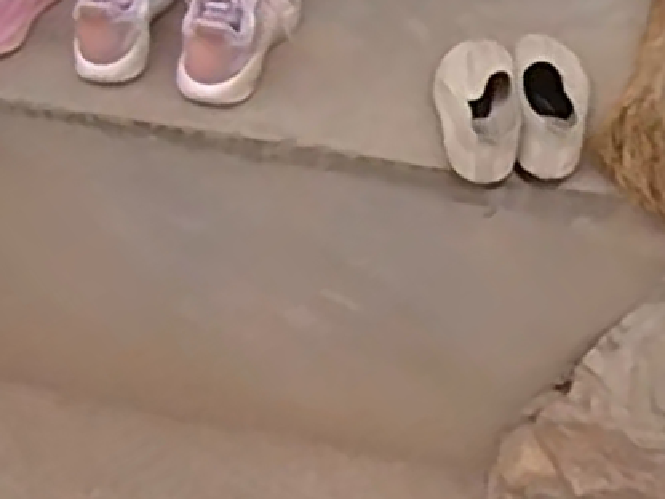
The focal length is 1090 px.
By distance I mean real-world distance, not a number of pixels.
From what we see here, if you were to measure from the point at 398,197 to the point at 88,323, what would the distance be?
58.9cm

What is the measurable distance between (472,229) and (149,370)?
24.17 inches

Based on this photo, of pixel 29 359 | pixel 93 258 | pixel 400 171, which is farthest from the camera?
pixel 29 359

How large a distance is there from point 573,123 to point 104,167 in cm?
56.8

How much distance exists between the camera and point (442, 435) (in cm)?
160.8

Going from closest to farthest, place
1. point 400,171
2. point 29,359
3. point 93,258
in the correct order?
point 400,171 < point 93,258 < point 29,359

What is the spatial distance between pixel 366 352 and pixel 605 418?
32.2 cm

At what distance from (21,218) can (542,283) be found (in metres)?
0.70

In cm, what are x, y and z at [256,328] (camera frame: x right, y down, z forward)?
(-11.0, 11.4, 156.9)

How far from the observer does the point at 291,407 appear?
165.4 cm

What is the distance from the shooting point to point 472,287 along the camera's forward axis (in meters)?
1.39

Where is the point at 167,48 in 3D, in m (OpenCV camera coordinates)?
(-0.202, -0.245, 1.308)

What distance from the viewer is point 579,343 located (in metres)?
1.42

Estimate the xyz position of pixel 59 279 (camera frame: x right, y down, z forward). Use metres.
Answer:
(-0.398, 0.044, 1.568)

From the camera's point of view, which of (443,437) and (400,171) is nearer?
(400,171)

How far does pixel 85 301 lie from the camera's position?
62.70 inches

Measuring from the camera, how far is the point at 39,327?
1646mm

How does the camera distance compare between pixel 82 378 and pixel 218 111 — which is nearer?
pixel 218 111

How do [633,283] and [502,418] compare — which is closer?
[633,283]

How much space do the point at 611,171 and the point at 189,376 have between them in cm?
72.9

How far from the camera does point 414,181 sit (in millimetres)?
1250

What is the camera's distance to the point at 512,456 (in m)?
1.59

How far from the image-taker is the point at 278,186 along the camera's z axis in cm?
131.3
